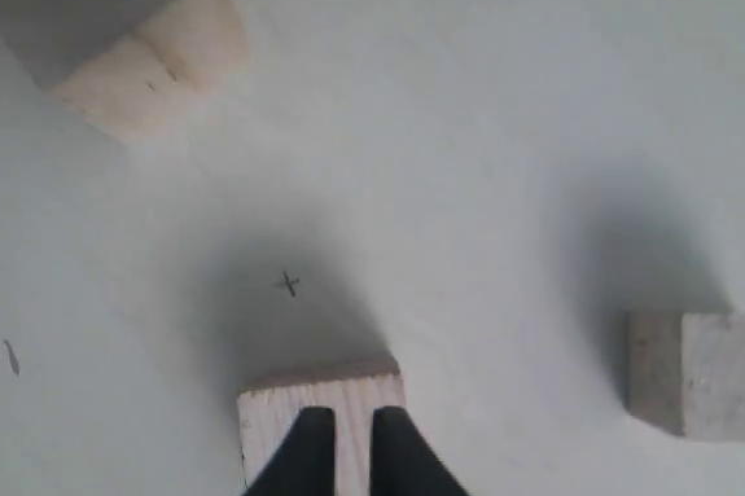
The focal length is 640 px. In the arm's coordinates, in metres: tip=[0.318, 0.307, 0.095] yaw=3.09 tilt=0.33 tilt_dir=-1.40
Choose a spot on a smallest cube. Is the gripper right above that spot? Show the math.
Smallest cube: pixel (696, 373)
Spot straight below the gripper: (362, 377)
Offset right in the image ≈ 0.098 m
Offset up in the image ≈ 0.003 m
Image right, in the arm's axes = (cos(yaw), sin(yaw)) = (cos(3.09), sin(3.09)) = (-0.999, 0.052)
Image up, in the arm's axes = (-sin(yaw), cos(yaw)) = (-0.052, -0.999)
Move = offset right × image right + offset up × image up = 0.098 × (-0.999, 0.052) + 0.003 × (-0.052, -0.999) = (-0.098, 0.002) m
Goal = tip + move = (0.318, 0.307) + (-0.098, 0.002) = (0.220, 0.309) m
Length of the move = √((-0.098)² + 0.002²) = 0.098 m
Lined up (within 0.02 m)? 0.098 ≥ 0.02, so no
